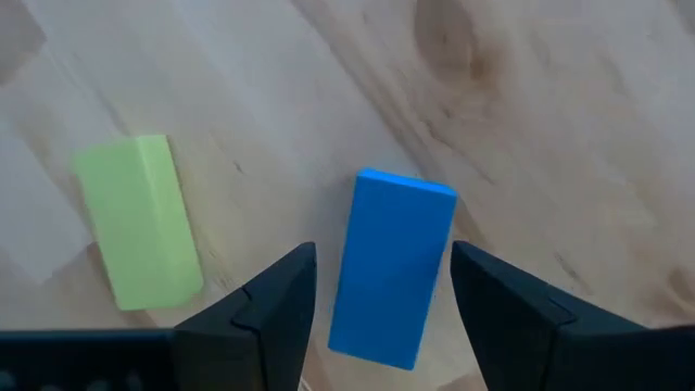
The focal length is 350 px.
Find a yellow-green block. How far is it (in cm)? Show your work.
Location: (126, 172)
Endpoints: (118, 143), (161, 307)
Apparent size = sqrt((161 - 118)^2 + (307 - 143)^2) = 170 px
Actual size: about 6.0 cm
Depth = focal length * actual size / apparent size = 350 * 6.0 / 170 = 12.4 cm
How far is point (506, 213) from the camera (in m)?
0.113
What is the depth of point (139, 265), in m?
0.127
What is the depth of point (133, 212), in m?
0.124
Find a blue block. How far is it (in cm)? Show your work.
Location: (402, 213)
Endpoints: (342, 259), (434, 279)
Apparent size = sqrt((434 - 342)^2 + (279 - 259)^2) = 94 px
Actual size: about 2.9 cm
Depth = focal length * actual size / apparent size = 350 * 2.9 / 94 = 10.8 cm
